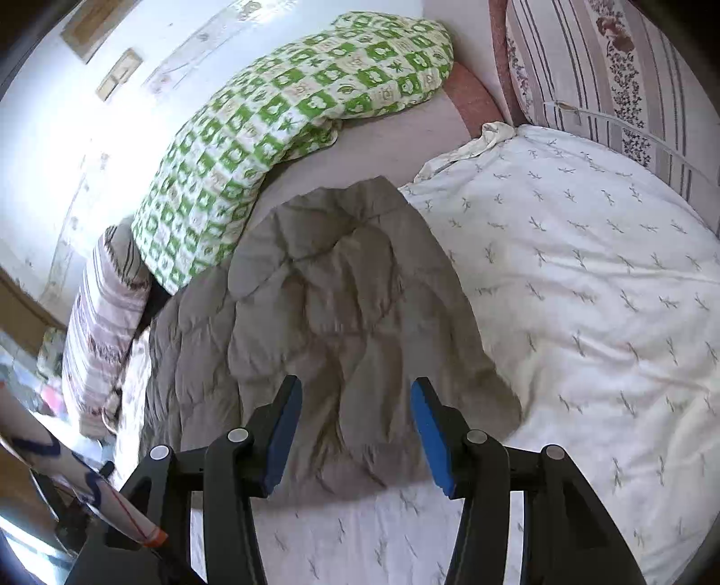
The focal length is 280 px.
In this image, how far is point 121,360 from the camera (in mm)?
599

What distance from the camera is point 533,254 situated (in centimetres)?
24.1

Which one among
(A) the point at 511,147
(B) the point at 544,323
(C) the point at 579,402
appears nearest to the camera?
(C) the point at 579,402

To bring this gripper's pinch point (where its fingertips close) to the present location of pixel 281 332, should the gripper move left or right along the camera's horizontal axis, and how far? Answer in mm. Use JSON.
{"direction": "left", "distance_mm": 69}

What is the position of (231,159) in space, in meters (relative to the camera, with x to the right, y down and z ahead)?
(-0.188, -0.229, 0.344)

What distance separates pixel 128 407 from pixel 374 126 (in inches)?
36.91

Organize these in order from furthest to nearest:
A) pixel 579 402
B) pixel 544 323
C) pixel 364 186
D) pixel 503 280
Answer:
pixel 364 186 → pixel 503 280 → pixel 544 323 → pixel 579 402

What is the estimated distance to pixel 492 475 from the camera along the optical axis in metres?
0.057

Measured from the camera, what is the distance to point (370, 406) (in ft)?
0.660

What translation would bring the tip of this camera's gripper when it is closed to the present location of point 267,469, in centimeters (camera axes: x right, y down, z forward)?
(-2.6, 0.8, -6.4)

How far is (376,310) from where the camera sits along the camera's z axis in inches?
8.92

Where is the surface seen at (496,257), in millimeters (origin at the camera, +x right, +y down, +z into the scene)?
(152, -57, 267)

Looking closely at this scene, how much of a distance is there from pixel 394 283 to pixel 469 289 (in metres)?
0.089

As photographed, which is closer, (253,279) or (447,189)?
(253,279)

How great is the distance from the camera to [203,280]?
0.330m

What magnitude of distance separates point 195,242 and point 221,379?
1.006 ft

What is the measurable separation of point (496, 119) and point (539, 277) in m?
0.378

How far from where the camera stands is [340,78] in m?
0.292

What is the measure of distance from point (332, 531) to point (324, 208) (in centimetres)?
32.9

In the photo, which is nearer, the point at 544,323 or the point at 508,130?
the point at 544,323

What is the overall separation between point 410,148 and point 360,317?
0.354 m

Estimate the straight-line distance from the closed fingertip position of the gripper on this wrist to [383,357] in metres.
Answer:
0.085

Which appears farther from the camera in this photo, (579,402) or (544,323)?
(544,323)

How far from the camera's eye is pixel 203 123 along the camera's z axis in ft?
1.107

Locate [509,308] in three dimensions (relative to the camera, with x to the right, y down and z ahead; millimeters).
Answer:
(143, -2, 229)

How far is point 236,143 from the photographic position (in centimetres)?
33.3

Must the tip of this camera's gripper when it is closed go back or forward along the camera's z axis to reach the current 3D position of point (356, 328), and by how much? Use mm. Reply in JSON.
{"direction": "forward", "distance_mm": 99}
